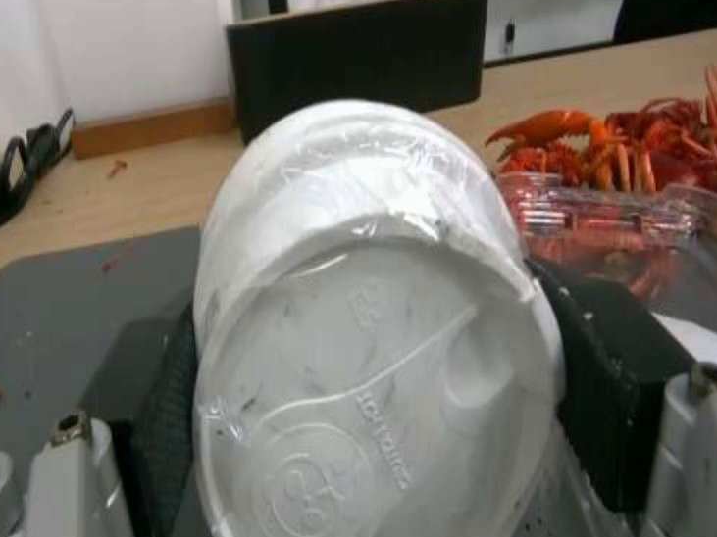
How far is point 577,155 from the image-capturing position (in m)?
0.259

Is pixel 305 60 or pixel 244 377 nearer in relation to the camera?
pixel 244 377

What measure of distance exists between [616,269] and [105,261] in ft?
0.873

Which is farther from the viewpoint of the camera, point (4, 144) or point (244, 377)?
point (4, 144)

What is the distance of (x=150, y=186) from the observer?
1.198 ft

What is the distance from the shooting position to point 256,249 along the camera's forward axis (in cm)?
9.8

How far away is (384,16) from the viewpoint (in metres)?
0.404

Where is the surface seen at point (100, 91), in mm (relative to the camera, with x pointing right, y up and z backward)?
(-249, 128, -437)

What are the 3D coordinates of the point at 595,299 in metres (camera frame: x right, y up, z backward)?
(0.053, -0.005, -0.112)

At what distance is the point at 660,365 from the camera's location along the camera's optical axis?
94mm

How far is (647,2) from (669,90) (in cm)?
140.9

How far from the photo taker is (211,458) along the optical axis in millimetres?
101

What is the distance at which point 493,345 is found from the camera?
0.105 metres

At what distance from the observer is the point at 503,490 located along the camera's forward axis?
0.110 meters

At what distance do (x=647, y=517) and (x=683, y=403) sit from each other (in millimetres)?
19

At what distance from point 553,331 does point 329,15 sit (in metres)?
0.332

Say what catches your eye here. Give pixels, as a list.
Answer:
- clear white-lidded cup [371,353]
